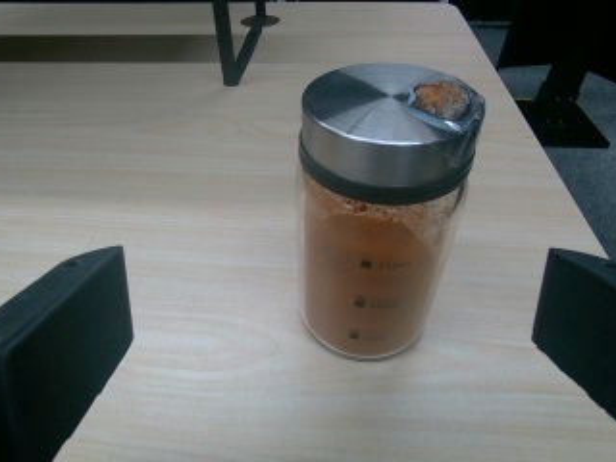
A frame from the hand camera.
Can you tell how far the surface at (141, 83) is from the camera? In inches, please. 15 in.
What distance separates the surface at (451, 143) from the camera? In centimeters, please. 10 cm.
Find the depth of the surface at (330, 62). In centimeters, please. 40 cm.
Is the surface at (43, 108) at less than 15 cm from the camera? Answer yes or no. No.
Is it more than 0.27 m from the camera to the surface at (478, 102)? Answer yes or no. No.
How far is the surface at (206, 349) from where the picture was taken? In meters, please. 0.17 m.
